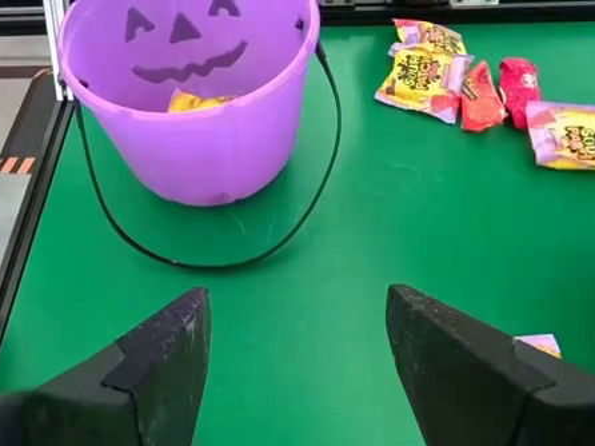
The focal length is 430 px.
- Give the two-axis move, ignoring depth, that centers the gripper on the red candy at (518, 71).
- right by 239 millimetres, then up by 60 millimetres
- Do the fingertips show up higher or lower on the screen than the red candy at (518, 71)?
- lower
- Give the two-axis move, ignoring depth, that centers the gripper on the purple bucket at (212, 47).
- left by 49 millimetres, then up by 79 millimetres
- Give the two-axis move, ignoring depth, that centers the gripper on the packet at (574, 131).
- right by 268 millimetres, then up by 11 millimetres
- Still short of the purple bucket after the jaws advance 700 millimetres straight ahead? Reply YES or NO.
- NO
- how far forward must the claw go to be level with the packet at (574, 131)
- 287 millimetres
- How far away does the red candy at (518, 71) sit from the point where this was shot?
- 407 millimetres
